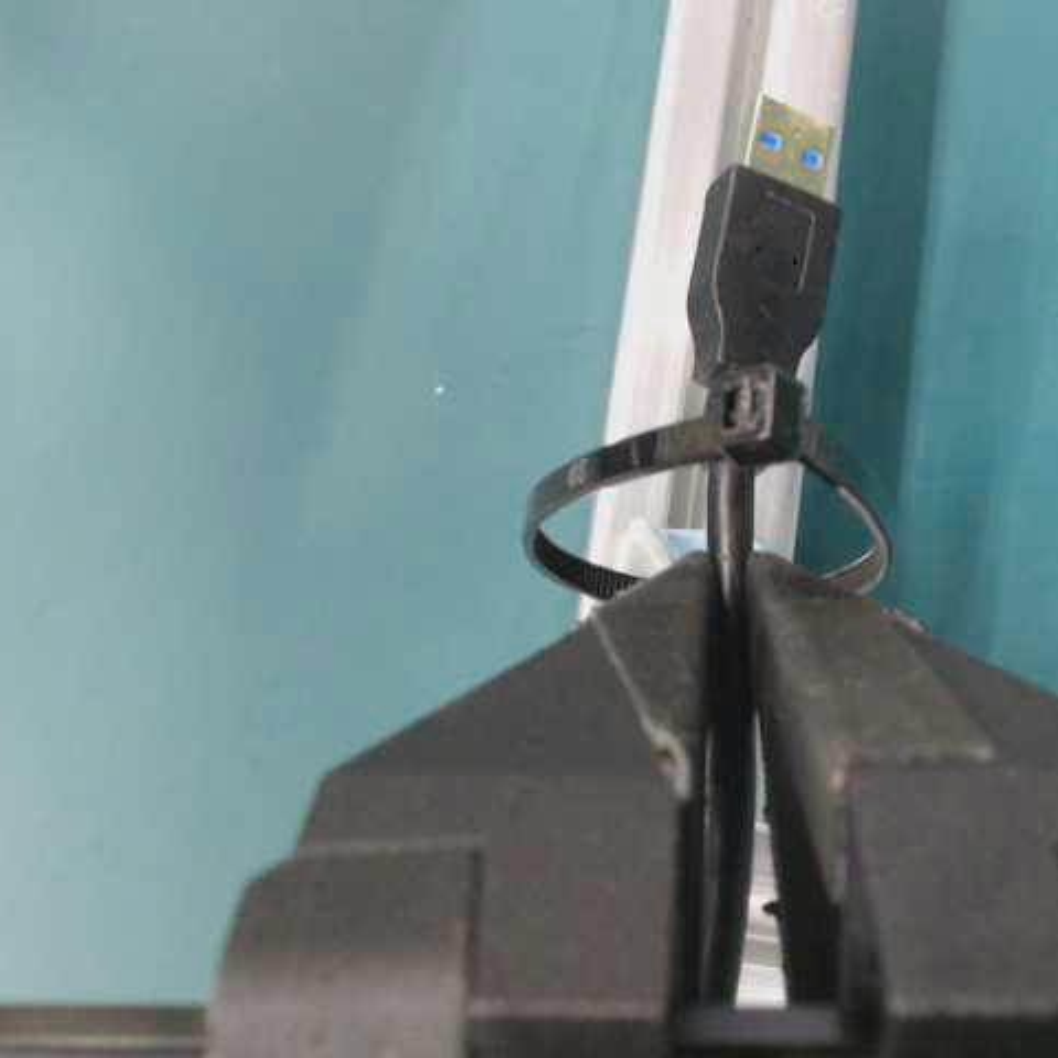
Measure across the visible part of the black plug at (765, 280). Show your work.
Actual size ≈ 1.4 cm
Opposite edges: (694, 270), (826, 290)
Apparent size = √((826 - 694)² + (290 - 270)²) = 134 px
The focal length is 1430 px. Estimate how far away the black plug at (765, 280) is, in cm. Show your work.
Distance = focal length · actual size / apparent size = 1430 · 1.4 / 134 = 14.9 cm
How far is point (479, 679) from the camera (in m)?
0.229
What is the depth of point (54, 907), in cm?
21.5
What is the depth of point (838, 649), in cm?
11.9
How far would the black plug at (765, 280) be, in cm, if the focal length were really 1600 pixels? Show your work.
Distance = focal length · actual size / apparent size = 1600 · 1.4 / 134 = 16.7 cm
